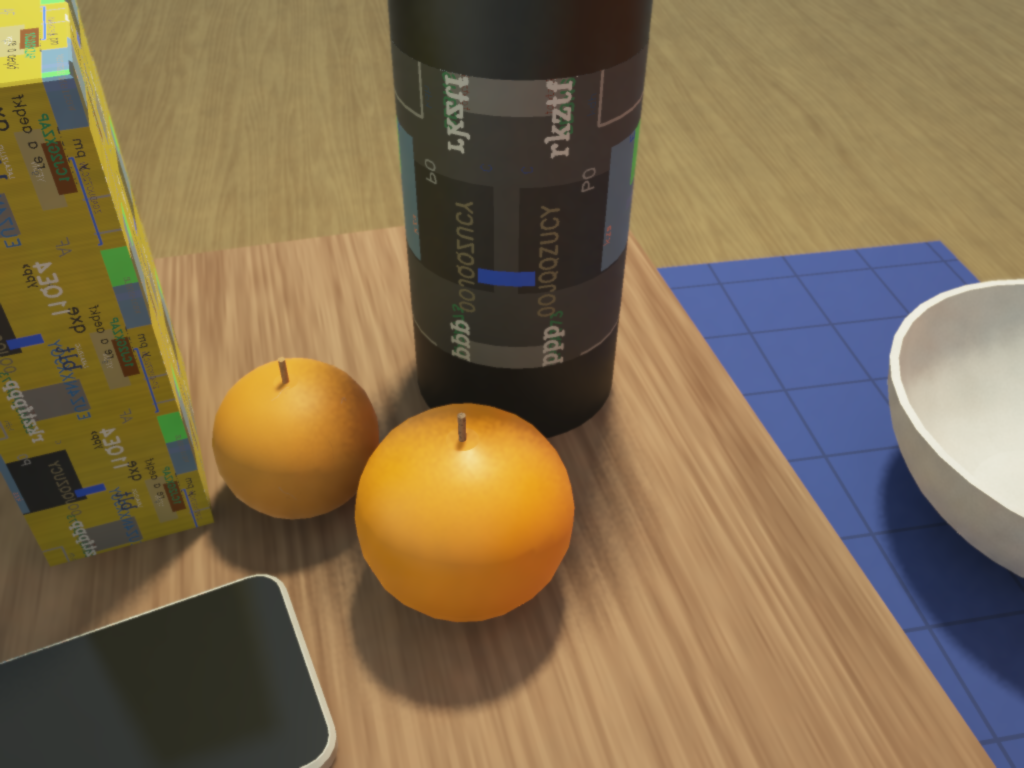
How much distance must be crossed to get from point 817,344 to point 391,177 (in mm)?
1557

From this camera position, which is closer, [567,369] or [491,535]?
[491,535]

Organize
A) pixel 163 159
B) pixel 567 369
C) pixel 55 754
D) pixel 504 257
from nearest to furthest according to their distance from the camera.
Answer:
pixel 55 754
pixel 504 257
pixel 567 369
pixel 163 159

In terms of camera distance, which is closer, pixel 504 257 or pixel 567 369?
pixel 504 257

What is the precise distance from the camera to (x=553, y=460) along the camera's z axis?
29.7 centimetres

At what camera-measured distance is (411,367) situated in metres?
0.417

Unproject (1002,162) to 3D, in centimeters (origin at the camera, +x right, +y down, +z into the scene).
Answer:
(104.6, -47.2, 195.6)

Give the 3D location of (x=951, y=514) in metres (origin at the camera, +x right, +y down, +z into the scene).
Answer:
(0.149, 0.044, 0.311)

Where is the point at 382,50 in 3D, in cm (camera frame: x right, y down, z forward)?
(-33.7, -86.9, 239.1)

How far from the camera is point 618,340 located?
0.433 meters

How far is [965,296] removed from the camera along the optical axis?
371 mm

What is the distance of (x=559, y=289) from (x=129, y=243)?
0.475 feet

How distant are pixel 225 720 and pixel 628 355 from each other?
0.766 ft

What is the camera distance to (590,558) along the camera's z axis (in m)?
0.337

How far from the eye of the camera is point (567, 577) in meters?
0.330

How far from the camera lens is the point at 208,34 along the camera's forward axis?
2.465 metres

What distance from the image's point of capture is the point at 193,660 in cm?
29.4

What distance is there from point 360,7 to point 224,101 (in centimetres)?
67.7

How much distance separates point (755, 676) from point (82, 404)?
0.235 metres

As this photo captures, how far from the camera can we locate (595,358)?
37.0 cm

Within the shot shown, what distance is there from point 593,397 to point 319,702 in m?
0.166

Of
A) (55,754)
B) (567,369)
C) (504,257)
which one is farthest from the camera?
(567,369)
